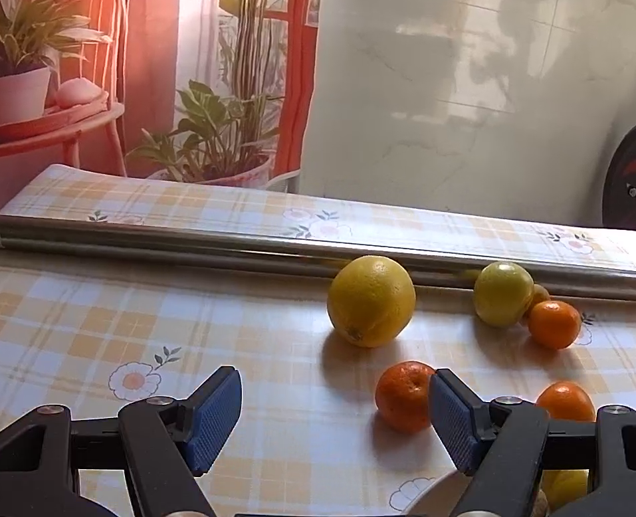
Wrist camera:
In this picture, how far from the camera is point (8, 347)? 27.5 cm
Depth ordering question: point (172, 274) in front of point (377, 101) relative to the camera? True or false? True
What's the depth to point (389, 132)? 143.9 cm
Give me the range from the camera to point (512, 498). 6.3 cm
Where along the depth axis is point (435, 243), counting from the camera? 45.2 cm
Estimate depth: point (137, 492). 6.8 cm
